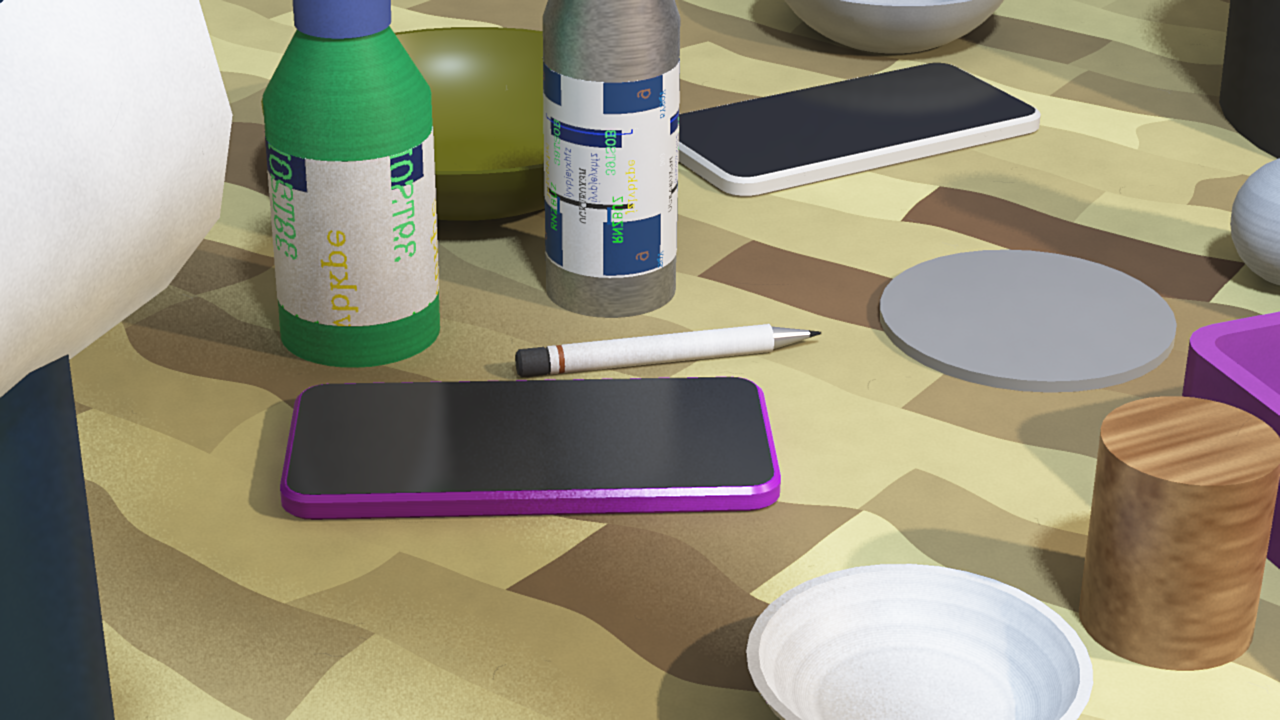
What's the z-distance of the pen at (655,349) from the camera?
71.2 centimeters

Quick one: depth of the coaster at (1027,320)?
73.9 centimeters

I'd like the distance from the camera to the phone at (529,448).
65.3 centimeters

If I'm looking through this camera, how far away is the spot at pixel (373,32)?
67.8 centimeters

In three-dimensional space, how far apart are the coaster at (1027,320) and the cylinder at (1179,532)?
19.4 centimeters

